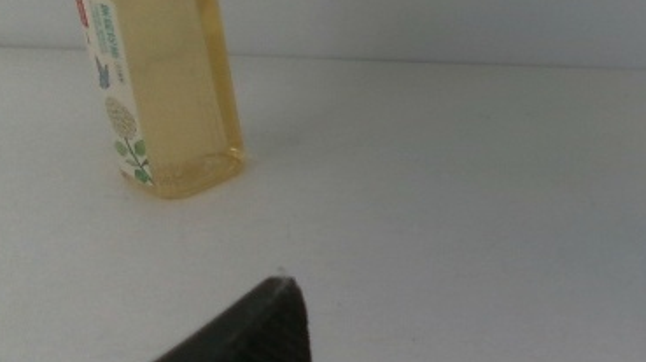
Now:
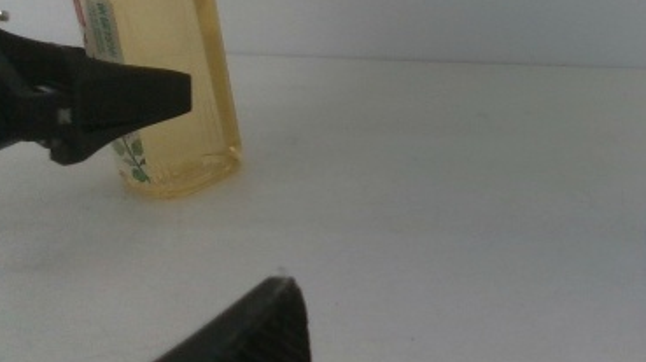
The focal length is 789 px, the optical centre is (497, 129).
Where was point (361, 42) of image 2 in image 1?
[363, 43]
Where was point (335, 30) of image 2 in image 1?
[336, 31]
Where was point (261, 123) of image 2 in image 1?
[263, 124]
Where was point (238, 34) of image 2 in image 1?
[240, 34]
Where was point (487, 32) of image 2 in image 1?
[488, 33]
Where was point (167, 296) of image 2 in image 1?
[169, 296]
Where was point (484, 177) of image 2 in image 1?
[485, 178]
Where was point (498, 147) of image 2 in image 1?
[499, 148]
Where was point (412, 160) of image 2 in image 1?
[413, 160]
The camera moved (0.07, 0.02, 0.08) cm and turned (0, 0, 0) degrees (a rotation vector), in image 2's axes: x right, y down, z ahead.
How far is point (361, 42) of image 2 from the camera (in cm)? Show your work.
Match in image 1: (363, 43)
Lens distortion: small
With the camera's turn undone = (363, 43) rotated by (0, 0, 0) degrees = (363, 43)
Disparity in x = 363 - 361 = 2 px, too small to triangulate
Depth ≈ 64.0 cm
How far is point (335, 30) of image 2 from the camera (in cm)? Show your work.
Match in image 1: (336, 31)
Lens distortion: small
With the camera's turn undone = (336, 31) rotated by (0, 0, 0) degrees = (336, 31)
Disparity in x = 336 - 335 = 1 px, too small to triangulate
Depth ≈ 63.6 cm
